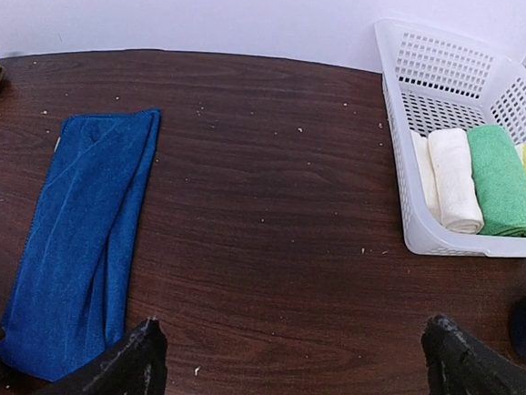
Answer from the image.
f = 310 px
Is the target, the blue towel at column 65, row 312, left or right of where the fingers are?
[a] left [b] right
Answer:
a
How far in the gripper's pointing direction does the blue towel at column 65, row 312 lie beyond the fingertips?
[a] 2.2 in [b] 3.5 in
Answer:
b
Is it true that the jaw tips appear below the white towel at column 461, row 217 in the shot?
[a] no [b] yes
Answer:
b
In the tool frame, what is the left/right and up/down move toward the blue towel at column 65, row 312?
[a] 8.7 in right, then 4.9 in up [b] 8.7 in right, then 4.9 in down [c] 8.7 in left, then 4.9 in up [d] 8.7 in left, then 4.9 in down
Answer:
d
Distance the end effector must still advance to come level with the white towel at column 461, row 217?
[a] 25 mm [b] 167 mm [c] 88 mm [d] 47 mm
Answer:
b
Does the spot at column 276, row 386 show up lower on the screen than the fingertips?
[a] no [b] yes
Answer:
b
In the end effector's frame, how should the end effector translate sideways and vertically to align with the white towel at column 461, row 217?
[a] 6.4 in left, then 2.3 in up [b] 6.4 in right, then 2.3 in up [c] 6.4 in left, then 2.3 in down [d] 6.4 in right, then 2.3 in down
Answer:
d
